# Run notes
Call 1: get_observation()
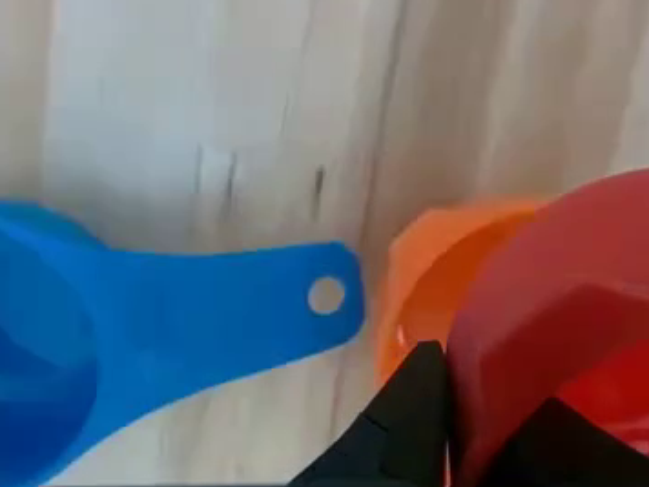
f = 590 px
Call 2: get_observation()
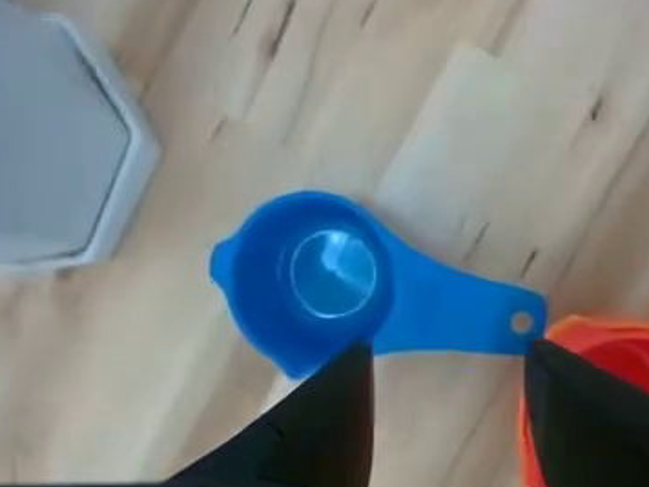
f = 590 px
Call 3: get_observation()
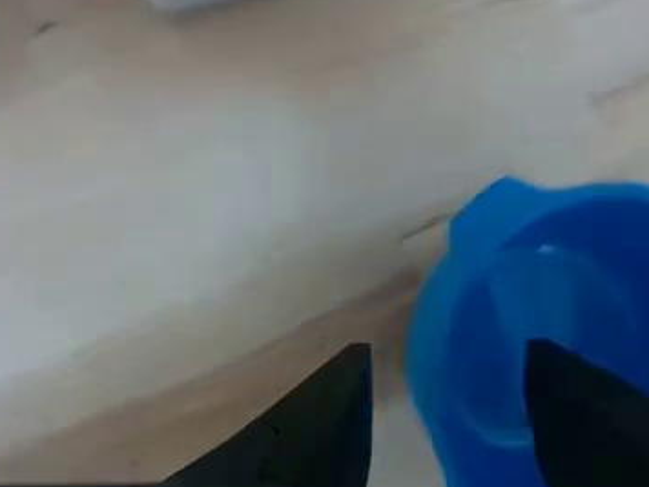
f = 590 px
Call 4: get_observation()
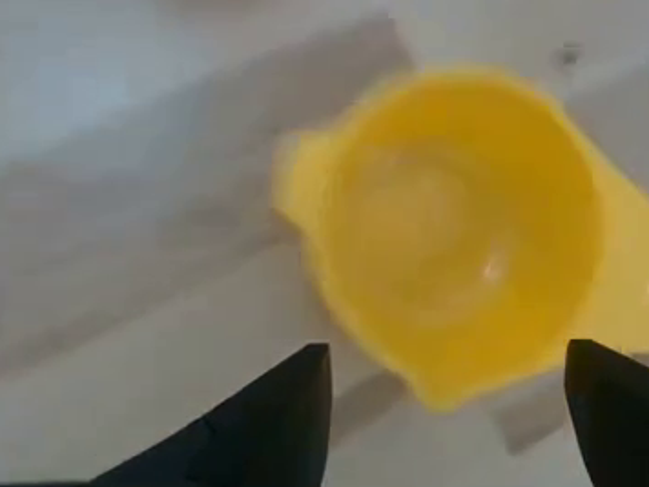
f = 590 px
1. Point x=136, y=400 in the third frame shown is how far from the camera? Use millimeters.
139
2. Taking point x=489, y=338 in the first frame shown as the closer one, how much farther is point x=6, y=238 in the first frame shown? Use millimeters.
95
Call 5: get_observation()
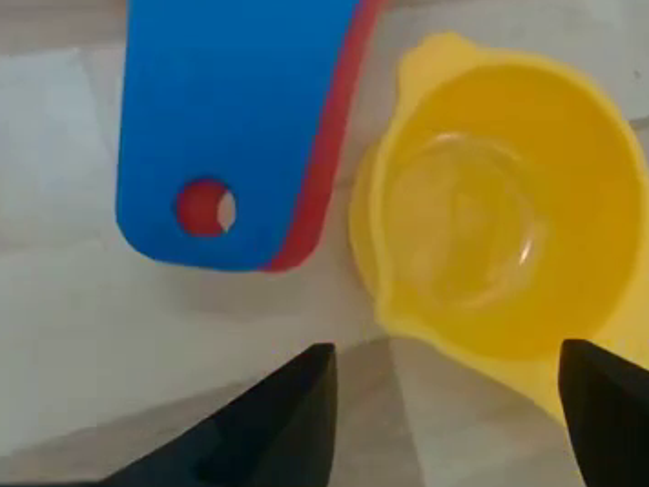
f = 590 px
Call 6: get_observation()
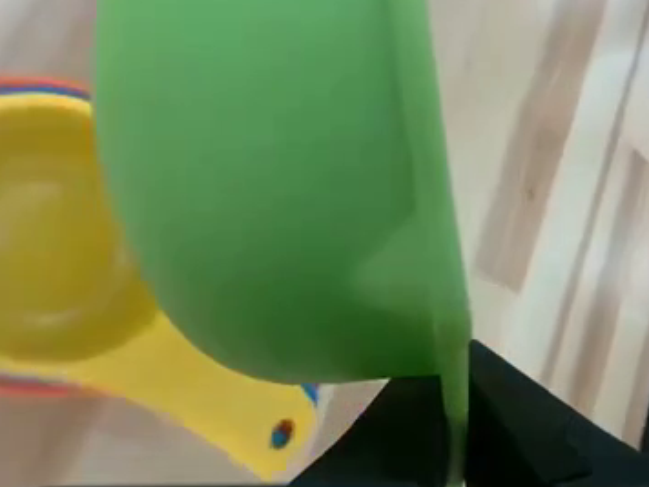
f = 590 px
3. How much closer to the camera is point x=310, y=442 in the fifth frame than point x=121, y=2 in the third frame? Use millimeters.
60
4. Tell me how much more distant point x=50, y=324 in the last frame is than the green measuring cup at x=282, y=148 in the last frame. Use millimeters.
93
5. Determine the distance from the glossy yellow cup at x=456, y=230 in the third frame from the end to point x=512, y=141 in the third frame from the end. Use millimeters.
29
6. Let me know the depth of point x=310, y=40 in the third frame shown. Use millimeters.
147
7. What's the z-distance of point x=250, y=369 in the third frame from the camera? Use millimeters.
142
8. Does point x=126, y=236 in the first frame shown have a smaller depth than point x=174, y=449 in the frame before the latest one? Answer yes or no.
No
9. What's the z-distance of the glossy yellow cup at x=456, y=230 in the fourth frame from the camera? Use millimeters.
161
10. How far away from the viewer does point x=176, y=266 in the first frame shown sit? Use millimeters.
145
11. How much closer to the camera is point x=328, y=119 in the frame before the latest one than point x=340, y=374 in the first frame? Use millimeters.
89
